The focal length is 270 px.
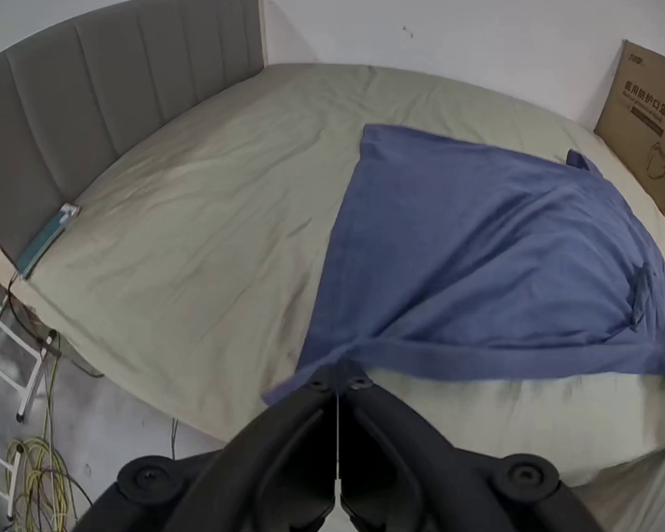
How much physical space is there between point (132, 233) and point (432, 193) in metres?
0.408

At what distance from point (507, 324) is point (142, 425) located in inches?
13.56

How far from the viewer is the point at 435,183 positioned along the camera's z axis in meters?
0.358

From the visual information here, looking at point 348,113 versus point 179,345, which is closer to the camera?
point 179,345

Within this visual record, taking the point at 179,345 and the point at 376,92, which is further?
the point at 376,92

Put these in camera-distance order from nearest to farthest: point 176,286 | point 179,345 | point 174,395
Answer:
point 174,395 → point 179,345 → point 176,286

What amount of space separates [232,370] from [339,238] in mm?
170

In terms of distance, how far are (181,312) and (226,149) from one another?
1.048 ft

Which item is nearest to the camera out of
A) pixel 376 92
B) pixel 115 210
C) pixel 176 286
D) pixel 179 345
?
pixel 179 345

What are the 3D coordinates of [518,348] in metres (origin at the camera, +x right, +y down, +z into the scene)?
(0.172, 0.079, 0.210)

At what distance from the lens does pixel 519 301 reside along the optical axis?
0.776 ft

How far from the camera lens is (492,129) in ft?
1.706

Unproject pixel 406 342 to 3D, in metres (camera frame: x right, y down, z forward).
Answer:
(0.059, 0.062, 0.210)

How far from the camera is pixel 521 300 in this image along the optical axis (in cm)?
23.7

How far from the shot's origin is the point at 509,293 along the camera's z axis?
0.793ft

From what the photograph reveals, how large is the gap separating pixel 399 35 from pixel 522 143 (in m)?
0.678

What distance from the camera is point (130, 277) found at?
0.254 metres

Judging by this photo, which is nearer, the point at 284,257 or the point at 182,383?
the point at 182,383

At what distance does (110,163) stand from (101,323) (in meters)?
0.429

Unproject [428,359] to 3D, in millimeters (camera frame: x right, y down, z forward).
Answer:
(77, 76, 204)

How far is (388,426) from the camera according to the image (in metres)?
0.068

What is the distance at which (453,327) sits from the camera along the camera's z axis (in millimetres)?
224

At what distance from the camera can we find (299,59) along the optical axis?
0.924m
